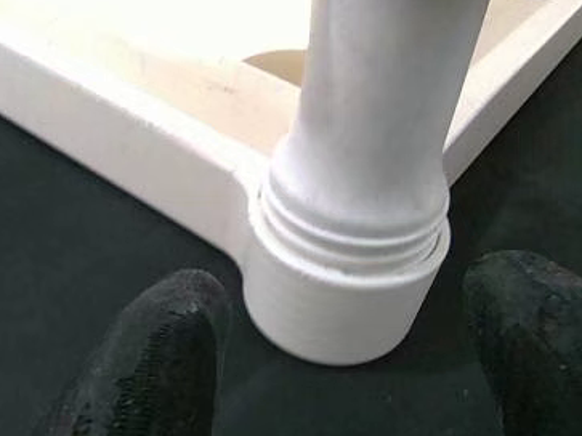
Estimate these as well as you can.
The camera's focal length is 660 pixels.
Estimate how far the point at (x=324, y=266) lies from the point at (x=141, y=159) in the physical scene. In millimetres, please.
roughly 86mm

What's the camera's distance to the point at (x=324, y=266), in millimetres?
roughly 165mm

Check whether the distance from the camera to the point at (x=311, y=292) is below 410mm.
yes

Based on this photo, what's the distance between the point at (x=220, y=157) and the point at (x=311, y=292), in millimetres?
roughly 56mm

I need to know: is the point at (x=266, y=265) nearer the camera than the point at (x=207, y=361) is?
no

